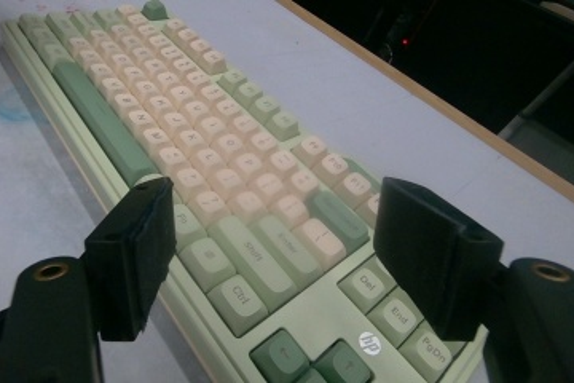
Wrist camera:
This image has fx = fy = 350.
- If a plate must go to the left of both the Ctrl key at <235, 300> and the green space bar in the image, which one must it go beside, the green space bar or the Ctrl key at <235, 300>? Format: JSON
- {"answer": "the green space bar"}
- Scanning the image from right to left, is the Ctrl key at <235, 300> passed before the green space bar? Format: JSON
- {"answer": "yes"}
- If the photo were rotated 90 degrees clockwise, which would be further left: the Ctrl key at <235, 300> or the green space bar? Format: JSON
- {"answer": "the Ctrl key"}
